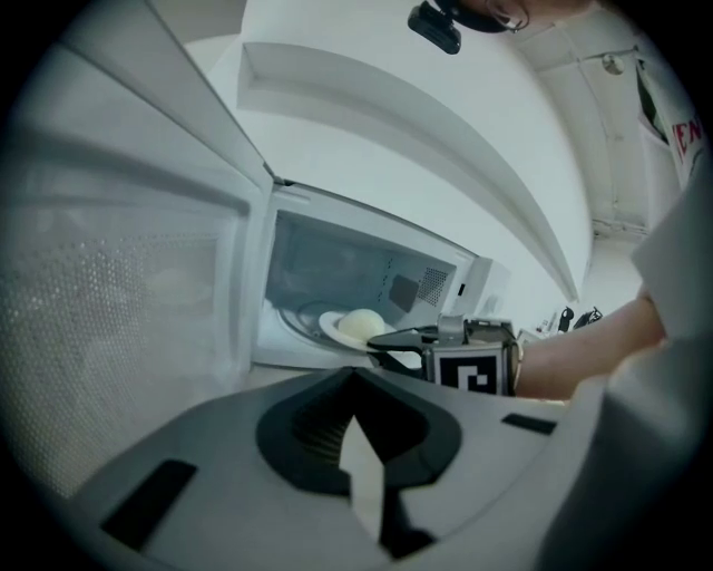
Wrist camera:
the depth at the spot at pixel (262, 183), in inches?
Its depth is about 4.6 in.
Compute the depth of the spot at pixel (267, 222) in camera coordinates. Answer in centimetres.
Its depth is about 16.5 cm.
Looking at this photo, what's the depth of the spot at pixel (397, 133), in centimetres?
Approximately 46.2 cm.
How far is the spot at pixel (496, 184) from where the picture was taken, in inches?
The camera is 24.0 in from the spot at pixel (496, 184).
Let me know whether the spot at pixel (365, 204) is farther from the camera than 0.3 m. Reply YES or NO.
NO
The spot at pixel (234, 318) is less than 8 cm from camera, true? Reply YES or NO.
NO
